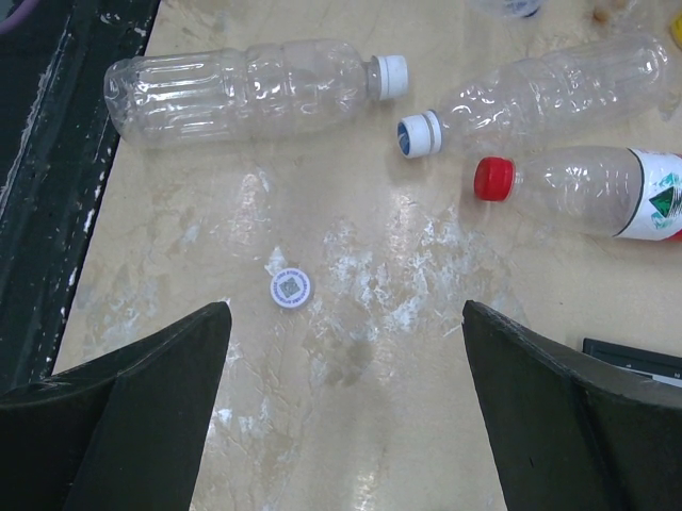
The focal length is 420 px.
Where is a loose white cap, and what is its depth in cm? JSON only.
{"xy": [290, 289], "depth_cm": 29.8}
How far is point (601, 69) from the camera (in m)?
0.306
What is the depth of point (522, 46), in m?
0.370
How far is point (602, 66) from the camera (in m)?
0.306
